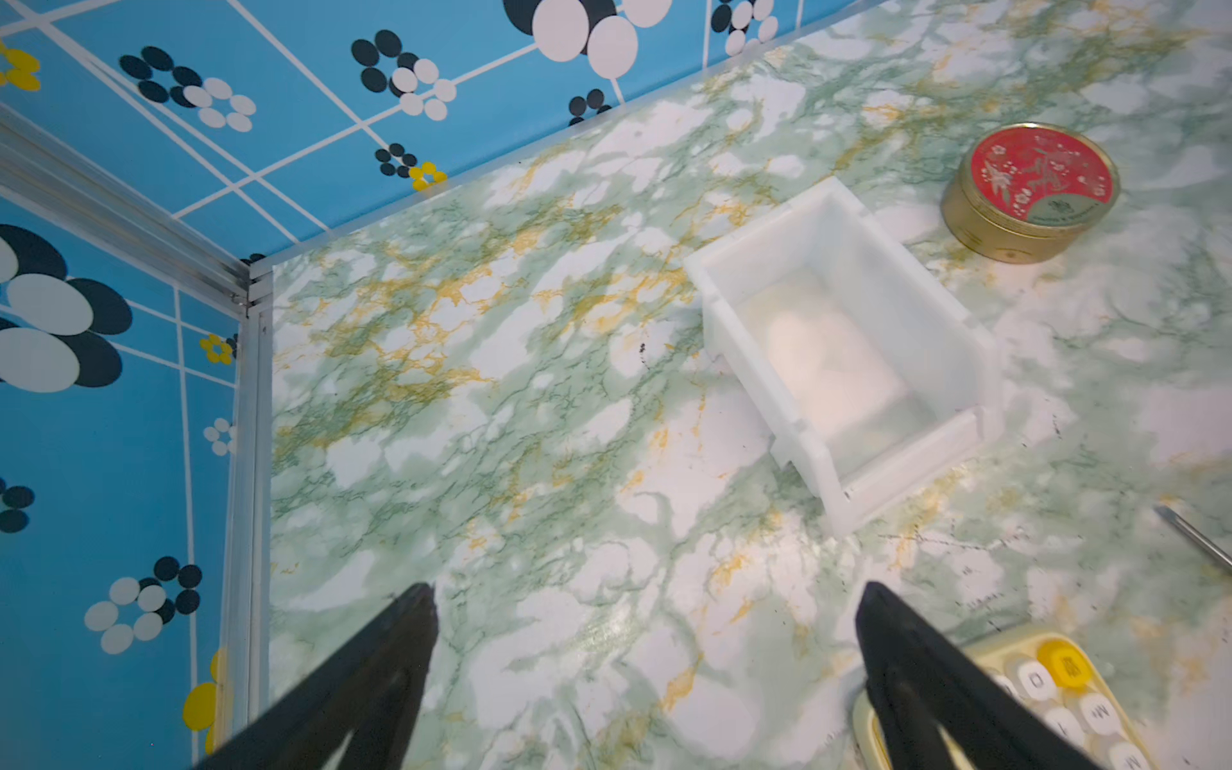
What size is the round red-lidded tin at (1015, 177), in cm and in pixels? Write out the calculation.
Actual size ≈ 9.7 cm
Edge pixels: (983, 138), (1070, 242)
Apparent size = √((1070 - 983)² + (242 - 138)²) = 136 px
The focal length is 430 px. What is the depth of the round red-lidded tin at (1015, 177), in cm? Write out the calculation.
Depth = focal length × actual size / apparent size = 430 × 9.7 / 136 = 30.7 cm
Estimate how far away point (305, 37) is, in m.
0.347
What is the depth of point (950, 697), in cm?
6.6
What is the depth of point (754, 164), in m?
0.413
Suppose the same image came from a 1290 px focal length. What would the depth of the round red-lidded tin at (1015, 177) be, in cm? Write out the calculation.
Depth = focal length × actual size / apparent size = 1290 × 9.7 / 136 = 92.0 cm
